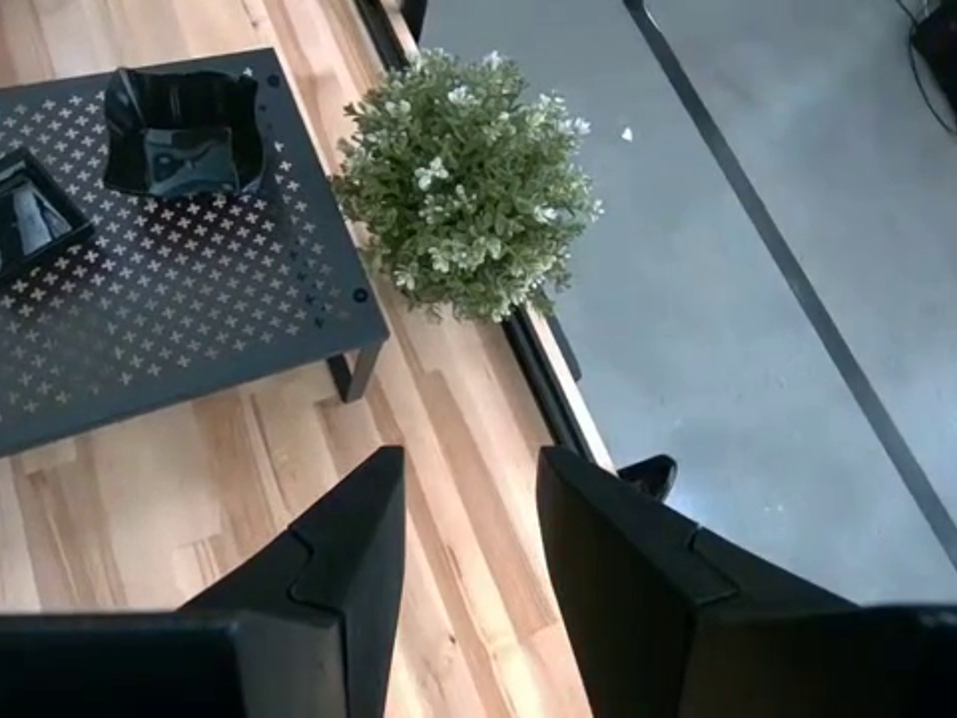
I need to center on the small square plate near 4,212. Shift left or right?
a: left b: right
a
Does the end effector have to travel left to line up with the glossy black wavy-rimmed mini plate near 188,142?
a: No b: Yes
b
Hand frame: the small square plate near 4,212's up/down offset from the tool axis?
Up 7 mm.
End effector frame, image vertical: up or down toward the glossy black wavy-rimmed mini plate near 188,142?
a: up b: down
a
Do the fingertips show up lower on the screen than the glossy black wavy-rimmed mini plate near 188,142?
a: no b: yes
b
